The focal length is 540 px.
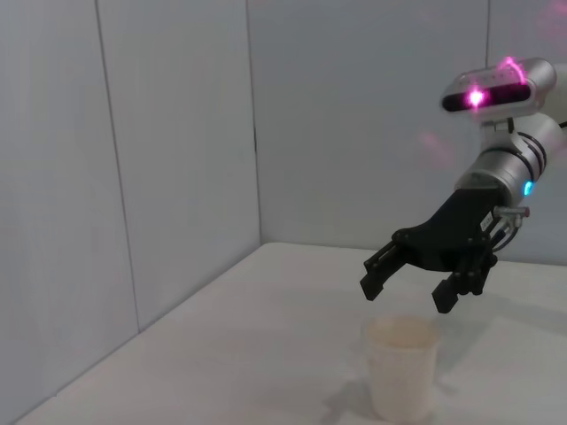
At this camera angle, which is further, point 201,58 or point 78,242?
point 201,58

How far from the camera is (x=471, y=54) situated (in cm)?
85.9

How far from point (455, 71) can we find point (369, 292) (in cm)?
52.2

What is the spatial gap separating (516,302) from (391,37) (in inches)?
18.09

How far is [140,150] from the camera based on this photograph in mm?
696

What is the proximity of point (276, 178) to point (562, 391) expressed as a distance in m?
0.61

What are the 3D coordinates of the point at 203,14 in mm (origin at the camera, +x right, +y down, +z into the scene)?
(-112, -303, 822)

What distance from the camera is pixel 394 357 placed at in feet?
1.60

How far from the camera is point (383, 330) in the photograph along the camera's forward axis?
0.53m

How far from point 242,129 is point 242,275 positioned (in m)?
0.26

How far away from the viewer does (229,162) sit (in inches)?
36.58

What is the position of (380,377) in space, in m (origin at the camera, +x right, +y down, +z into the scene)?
(0.097, 0.153, 0.510)

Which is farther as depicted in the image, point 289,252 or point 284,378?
point 289,252

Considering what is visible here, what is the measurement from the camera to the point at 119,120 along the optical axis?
654 mm

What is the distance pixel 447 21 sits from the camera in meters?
0.86

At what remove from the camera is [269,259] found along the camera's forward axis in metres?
0.97

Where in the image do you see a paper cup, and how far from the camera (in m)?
(401, 367), 0.490 m

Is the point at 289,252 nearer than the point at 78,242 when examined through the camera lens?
No
